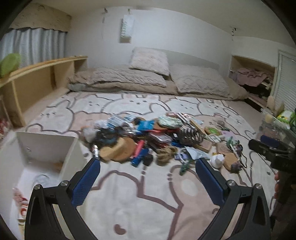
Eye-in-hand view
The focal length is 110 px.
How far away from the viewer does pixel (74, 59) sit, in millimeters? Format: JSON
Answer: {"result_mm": 749}
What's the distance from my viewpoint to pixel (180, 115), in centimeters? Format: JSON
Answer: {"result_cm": 53.7}
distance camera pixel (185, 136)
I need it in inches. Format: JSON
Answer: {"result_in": 15.5}
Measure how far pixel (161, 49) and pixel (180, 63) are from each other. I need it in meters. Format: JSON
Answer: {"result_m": 0.291}
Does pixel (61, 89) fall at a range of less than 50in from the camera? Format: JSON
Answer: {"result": true}
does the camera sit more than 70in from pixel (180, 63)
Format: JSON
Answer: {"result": false}
